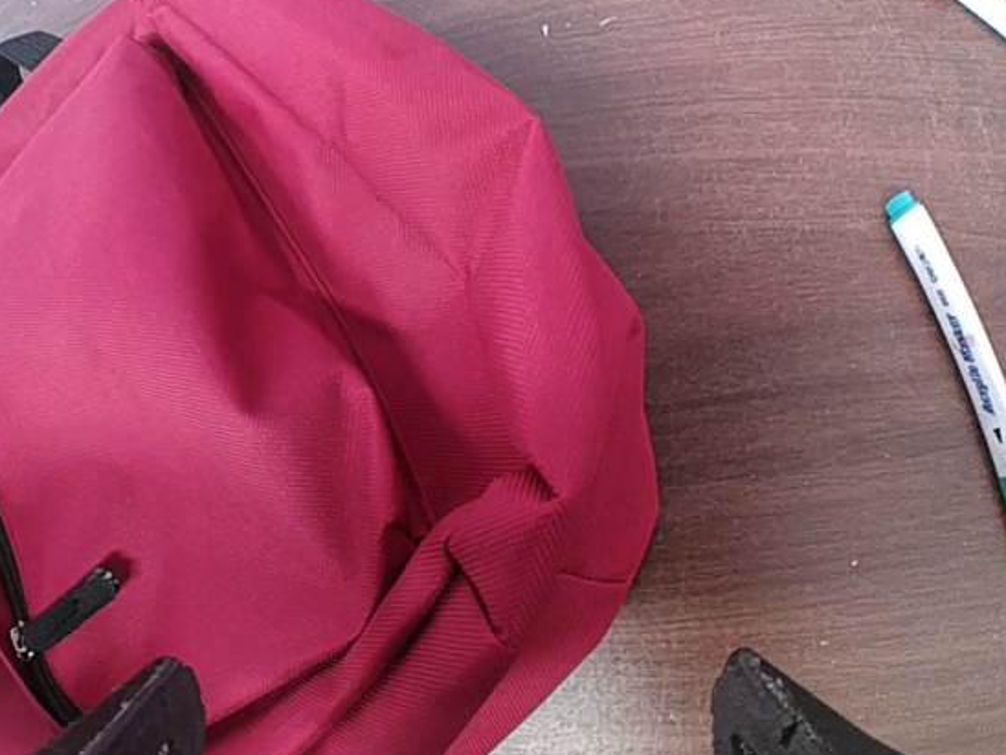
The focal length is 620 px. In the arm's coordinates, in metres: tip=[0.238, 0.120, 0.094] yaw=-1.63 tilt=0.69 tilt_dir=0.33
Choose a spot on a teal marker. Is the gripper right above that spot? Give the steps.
Teal marker: at (959, 353)
Spot straight below the gripper: (498, 655)
Offset right in the image ≈ 0.133 m
Offset up in the image ≈ 0.065 m
Image right, in the arm's axes = (cos(yaw), sin(yaw)) = (cos(-1.63), sin(-1.63)) = (-0.059, -0.998)
Image up, in the arm's axes = (-sin(yaw), cos(yaw)) = (0.998, -0.059)
Move = offset right × image right + offset up × image up = 0.133 × (-0.059, -0.998) + 0.065 × (0.998, -0.059) = (0.057, -0.137) m
Target = tip + move = (0.238, 0.120) + (0.057, -0.137) = (0.295, -0.017) m
Distance to move = √(0.057² + (-0.137)²) = 0.148 m
Lined up (within 0.02 m)? 0.148 ≥ 0.02, so no
